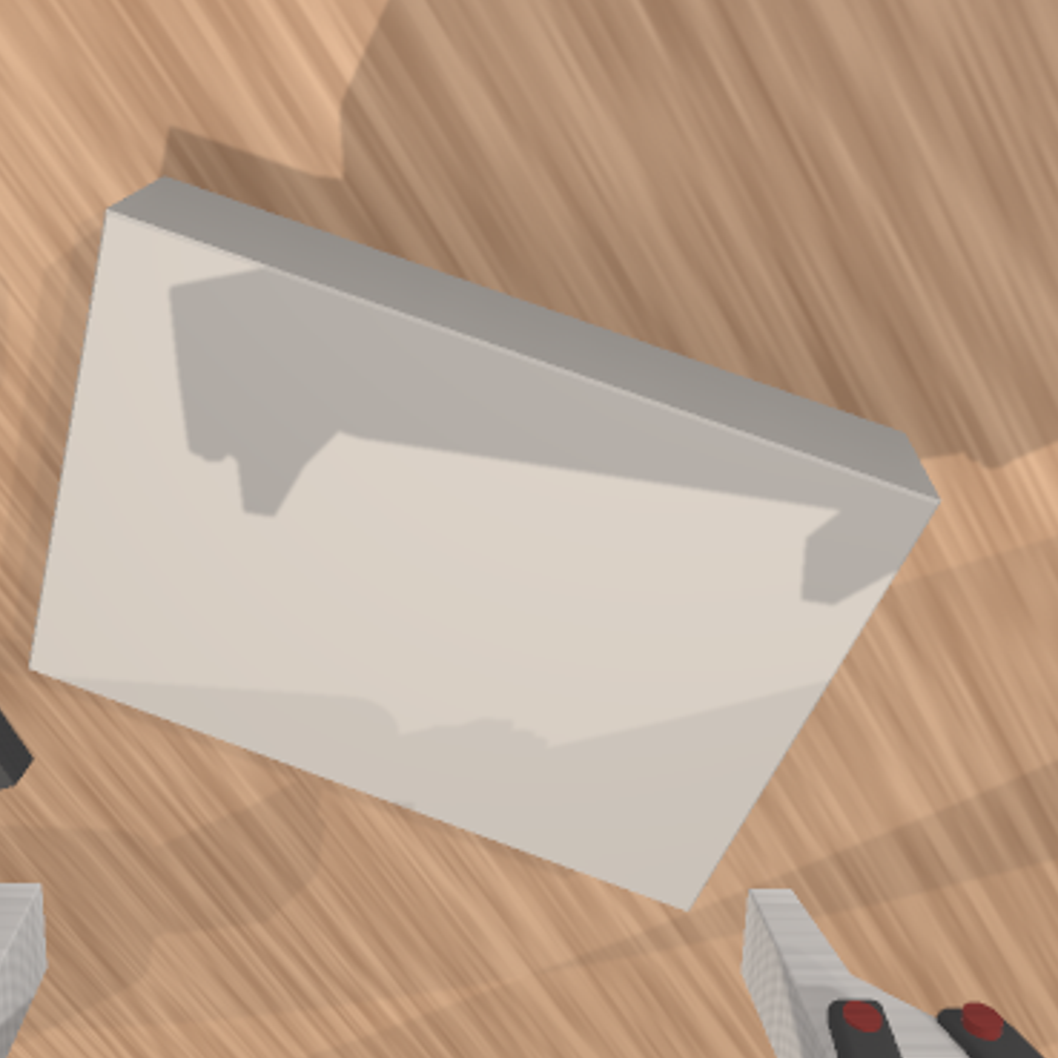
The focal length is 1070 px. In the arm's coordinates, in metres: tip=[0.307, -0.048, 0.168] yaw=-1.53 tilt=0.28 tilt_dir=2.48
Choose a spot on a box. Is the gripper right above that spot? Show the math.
Box: pixel (454, 540)
Going straight down, the gripper lands at: (467, 613)
Offset right in the image ~ -0.003 m
Offset up in the image ~ 0.019 m
Image right, in the arm's axes = (cos(yaw), sin(yaw)) = (cos(-1.53), sin(-1.53)) = (0.041, -0.999)
Image up, in the arm's axes = (-sin(yaw), cos(yaw)) = (0.999, 0.041)
Move = offset right * image right + offset up * image up = -0.003 * (0.041, -0.999) + 0.019 * (0.999, 0.041) = (0.019, 0.004) m
New position = tip + move = (0.307, -0.048) + (0.019, 0.004) = (0.326, -0.044) m
Distance to move = sqrt(0.019**2 + 0.004**2) = 0.019 m
Lined up (within 0.02 m)? 0.019 < 0.02, so yes
